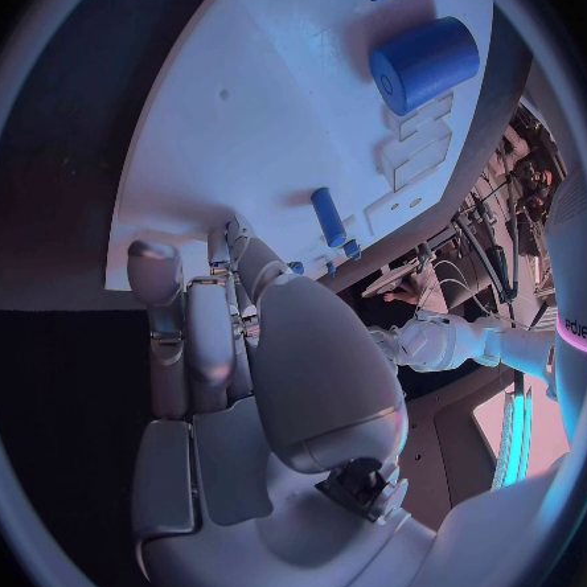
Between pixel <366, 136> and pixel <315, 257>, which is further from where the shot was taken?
Pixel <315, 257>.
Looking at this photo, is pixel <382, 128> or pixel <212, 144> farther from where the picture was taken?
Pixel <382, 128>.
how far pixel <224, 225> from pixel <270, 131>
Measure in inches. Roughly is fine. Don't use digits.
Three inches.
